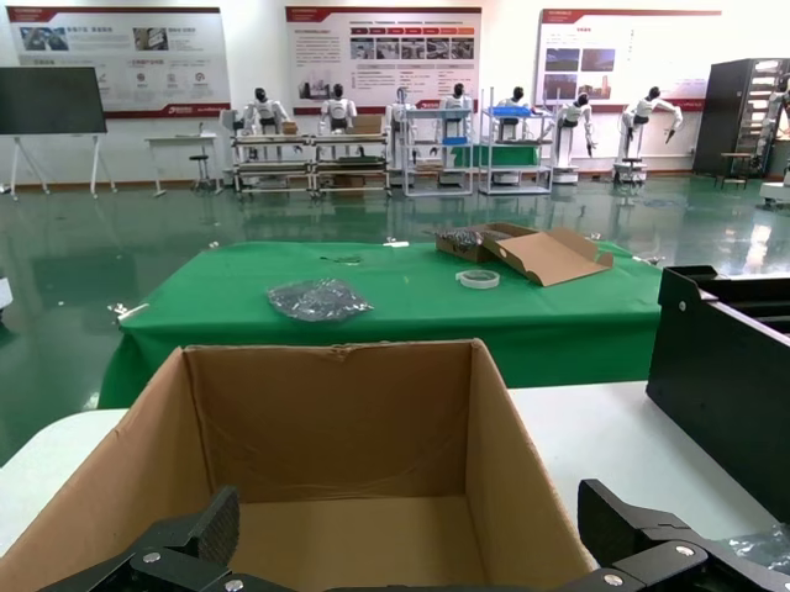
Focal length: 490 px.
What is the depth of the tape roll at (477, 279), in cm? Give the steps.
True size ≈ 9.6 cm
Opposite edges: (456, 279), (499, 279)
Size in pixels = 499 − 456 = 43 px
Depth = focal length × true size ÷ size in pixels = 490 × 9.6 ÷ 43 = 109.4 cm
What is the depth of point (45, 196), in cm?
690.5
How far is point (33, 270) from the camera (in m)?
4.018
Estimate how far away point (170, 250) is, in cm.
439.7
